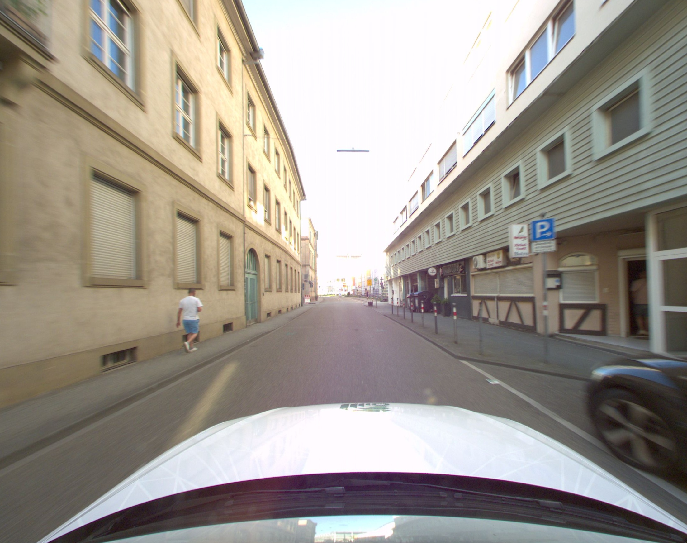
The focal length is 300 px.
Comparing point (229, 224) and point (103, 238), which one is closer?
point (103, 238)

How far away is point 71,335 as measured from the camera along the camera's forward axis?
546cm

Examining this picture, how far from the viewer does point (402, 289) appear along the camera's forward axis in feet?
96.6

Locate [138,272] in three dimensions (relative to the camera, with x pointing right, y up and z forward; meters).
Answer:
(-4.73, -0.05, 7.34)

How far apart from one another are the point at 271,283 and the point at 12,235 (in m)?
15.0

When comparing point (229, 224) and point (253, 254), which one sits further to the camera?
point (253, 254)

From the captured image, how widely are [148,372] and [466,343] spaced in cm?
761

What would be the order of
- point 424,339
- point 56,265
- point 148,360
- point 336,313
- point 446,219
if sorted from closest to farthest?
1. point 56,265
2. point 148,360
3. point 424,339
4. point 446,219
5. point 336,313

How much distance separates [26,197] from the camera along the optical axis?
489 centimetres

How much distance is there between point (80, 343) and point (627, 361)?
787 centimetres

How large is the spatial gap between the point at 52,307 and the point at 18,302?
520mm

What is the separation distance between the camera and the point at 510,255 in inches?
358

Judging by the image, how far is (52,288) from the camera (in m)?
5.18

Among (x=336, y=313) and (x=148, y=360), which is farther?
(x=336, y=313)

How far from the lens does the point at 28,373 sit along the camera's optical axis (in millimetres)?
4714

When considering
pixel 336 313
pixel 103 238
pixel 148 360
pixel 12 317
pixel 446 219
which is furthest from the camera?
pixel 336 313

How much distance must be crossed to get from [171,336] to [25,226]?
4.23m

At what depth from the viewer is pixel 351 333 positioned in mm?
11483

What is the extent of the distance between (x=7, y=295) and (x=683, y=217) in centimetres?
2359

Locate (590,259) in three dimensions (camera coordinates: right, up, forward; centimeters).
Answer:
(706, 32, 823)

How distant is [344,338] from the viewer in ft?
32.9

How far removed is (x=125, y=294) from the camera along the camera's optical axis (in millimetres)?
6778

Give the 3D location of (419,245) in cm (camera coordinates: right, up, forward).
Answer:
(551, 181, 2160)
